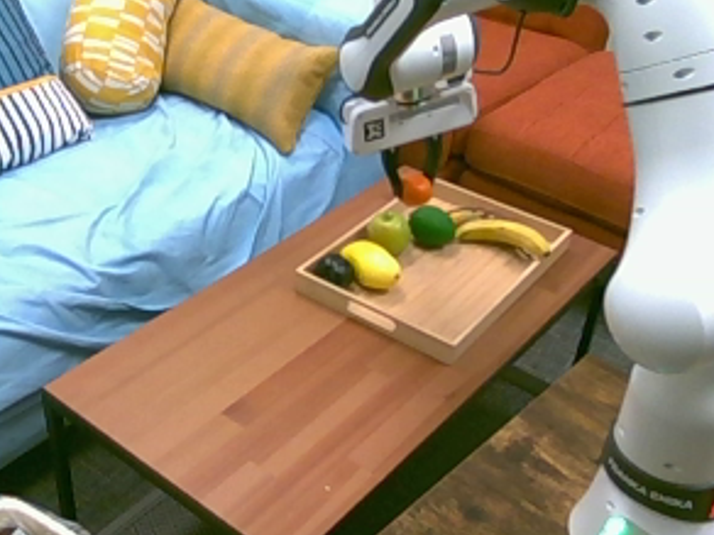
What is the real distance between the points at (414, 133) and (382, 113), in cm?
6.4
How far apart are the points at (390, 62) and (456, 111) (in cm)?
27.6
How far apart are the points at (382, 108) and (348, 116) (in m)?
0.049
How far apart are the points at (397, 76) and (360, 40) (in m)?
0.064
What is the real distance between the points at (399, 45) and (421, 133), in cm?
29.8
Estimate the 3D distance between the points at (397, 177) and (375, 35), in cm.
32.8
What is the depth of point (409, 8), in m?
1.077
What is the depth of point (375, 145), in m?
1.388
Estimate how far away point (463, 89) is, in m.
1.374
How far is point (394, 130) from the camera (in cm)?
138.5
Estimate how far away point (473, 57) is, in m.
1.223
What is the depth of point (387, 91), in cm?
120.5
